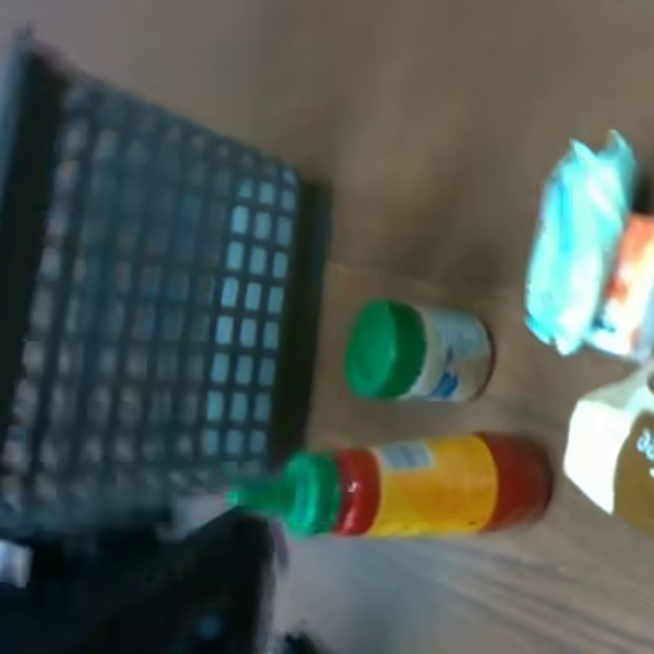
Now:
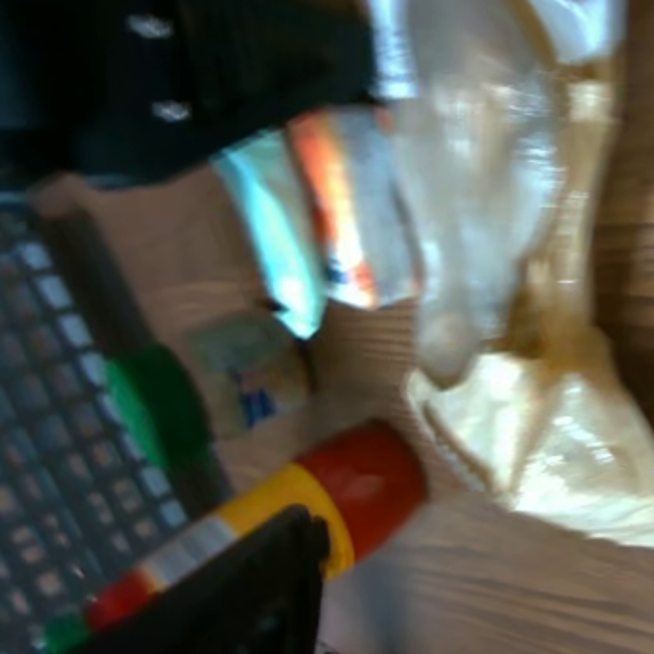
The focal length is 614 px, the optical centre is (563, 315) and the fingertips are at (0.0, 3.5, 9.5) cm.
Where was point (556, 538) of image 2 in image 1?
out of view
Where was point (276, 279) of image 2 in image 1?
[548, 307]
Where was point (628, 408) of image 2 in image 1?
out of view
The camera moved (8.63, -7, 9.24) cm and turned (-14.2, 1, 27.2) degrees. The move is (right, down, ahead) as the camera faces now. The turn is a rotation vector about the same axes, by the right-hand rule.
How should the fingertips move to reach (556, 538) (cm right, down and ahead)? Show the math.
In image 1: out of view, so can't triangulate
Depth: about 26.0 cm
Right of the camera = (x - centre x) * depth / focal length = (556 - 563) * 26.0 / 614 = -0.3 cm
Down from the camera = (y - centre y) * depth / focal length = (538 - 315) * 26.0 / 614 = 9.4 cm
Offset = (right, down, depth) - fingertips = (-0.3, 9.4, 26.0) - (0.0, 3.5, 9.5) = (-0.3, 5.9, 16.5) cm
Between the fingers? no
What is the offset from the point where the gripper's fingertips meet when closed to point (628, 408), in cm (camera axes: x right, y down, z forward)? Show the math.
In image 1: out of view, so can't triangulate
Depth: about 16.1 cm
Right of the camera = (x - centre x) * depth / focal length = (628 - 563) * 16.1 / 614 = 1.7 cm
Down from the camera = (y - centre y) * depth / focal length = (408 - 315) * 16.1 / 614 = 2.4 cm
Offset = (right, down, depth) - fingertips = (1.7, 2.4, 16.1) - (0.0, 3.5, 9.5) = (1.7, -1.1, 6.6) cm
Between the fingers? no
